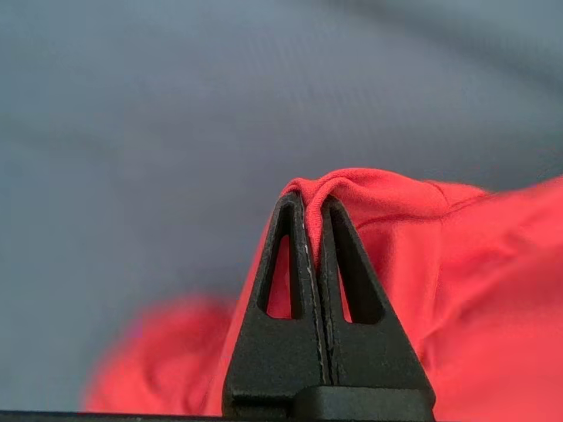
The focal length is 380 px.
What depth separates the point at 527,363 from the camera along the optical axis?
20.6 cm

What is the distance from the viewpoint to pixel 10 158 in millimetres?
239

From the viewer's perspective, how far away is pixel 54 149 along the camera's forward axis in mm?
241

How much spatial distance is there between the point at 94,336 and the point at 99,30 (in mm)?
207

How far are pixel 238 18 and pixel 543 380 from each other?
29.2cm

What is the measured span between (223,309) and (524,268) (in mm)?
171

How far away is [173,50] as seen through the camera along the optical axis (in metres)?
0.263

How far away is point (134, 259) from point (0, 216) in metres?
0.087

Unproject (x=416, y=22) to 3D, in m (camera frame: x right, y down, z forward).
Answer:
(0.094, -0.132, 0.271)

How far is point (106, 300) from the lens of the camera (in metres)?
0.220

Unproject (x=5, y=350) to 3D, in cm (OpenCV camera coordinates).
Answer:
(-15.7, 8.0, 21.2)

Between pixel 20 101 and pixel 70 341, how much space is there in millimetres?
161

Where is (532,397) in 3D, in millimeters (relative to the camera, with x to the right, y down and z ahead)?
(135, 100, 206)

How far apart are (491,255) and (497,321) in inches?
1.40

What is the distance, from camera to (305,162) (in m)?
0.246

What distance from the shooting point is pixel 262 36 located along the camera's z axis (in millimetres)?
267

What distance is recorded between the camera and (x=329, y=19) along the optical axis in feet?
0.893

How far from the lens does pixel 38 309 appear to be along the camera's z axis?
217mm
